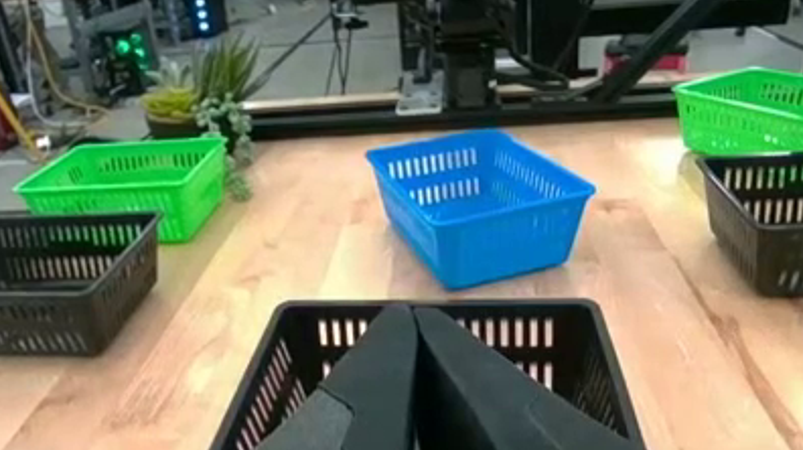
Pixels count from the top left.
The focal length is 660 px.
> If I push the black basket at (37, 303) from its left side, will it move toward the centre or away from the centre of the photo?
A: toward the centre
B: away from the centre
A
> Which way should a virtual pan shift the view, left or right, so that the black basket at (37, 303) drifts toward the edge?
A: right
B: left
A
